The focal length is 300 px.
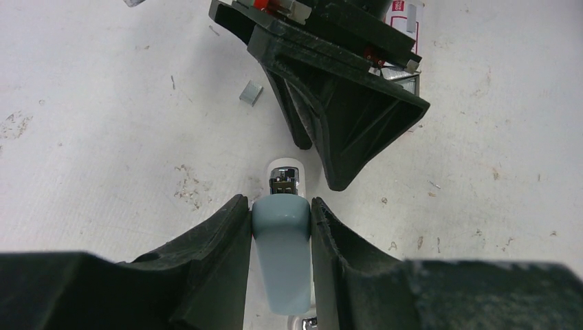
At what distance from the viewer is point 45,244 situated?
21.5cm

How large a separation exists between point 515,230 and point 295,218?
23.5 cm

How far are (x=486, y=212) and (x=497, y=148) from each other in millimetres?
62

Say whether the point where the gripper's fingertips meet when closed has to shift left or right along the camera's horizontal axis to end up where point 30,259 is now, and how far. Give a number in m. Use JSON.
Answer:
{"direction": "left", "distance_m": 0.024}

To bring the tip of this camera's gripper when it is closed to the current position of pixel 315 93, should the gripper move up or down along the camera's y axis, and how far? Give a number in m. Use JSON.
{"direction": "up", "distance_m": 0.051}

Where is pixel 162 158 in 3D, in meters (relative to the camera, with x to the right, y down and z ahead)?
(-0.101, -0.008, 0.236)

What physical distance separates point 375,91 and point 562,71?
0.274 metres

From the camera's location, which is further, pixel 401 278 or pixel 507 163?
pixel 507 163

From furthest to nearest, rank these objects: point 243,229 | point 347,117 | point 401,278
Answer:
1. point 347,117
2. point 243,229
3. point 401,278

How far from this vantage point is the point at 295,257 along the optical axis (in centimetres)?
14.0

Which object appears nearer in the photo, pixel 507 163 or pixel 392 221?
pixel 392 221

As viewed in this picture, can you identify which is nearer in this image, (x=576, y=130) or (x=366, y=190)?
(x=366, y=190)

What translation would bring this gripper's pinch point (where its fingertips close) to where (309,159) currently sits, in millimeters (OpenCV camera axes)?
(21, -24, 100)

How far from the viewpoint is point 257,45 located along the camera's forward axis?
4.65 inches

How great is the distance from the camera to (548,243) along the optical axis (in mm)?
258

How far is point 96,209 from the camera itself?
0.224 m

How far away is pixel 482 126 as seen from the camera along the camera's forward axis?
0.273 meters

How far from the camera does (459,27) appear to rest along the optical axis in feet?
0.956

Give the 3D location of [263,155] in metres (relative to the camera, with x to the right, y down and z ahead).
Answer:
(-0.022, -0.011, 0.246)

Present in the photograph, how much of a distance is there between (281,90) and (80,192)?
0.563 feet

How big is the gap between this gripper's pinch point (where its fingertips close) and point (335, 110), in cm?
5.5

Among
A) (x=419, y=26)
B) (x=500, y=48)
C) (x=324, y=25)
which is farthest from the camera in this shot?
(x=500, y=48)

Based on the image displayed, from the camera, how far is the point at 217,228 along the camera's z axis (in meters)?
0.097

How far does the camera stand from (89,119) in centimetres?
23.6

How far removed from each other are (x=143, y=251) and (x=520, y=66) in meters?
0.382

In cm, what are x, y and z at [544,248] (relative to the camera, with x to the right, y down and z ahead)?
(22.3, 7.0, 25.7)

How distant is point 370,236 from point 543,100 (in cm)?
22.2
